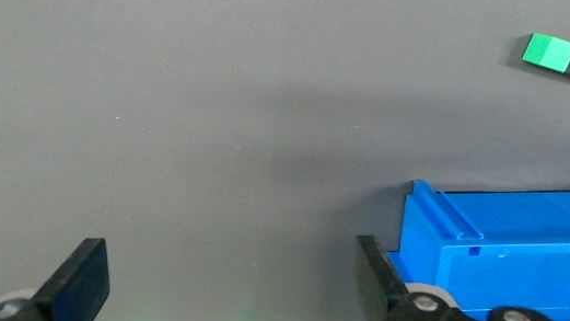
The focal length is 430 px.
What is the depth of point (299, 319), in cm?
65.1
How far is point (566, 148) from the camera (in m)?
0.582
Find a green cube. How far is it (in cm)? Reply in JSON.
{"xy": [546, 50], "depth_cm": 50.4}
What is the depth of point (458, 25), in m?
0.526
